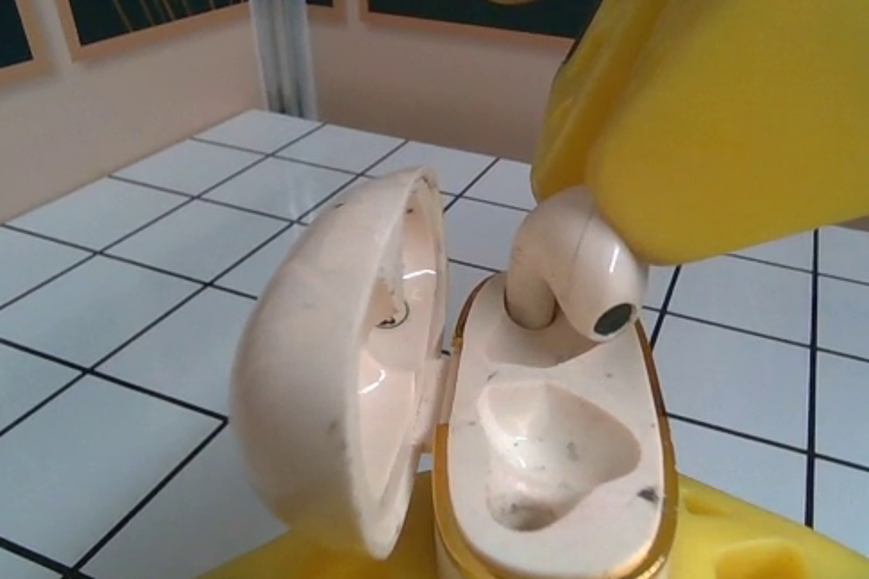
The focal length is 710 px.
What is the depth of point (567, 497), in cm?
6.6
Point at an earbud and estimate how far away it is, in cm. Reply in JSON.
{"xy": [574, 272], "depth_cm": 7.7}
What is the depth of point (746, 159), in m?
0.069
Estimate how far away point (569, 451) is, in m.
0.071
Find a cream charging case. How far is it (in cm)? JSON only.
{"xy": [556, 478], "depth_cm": 6.8}
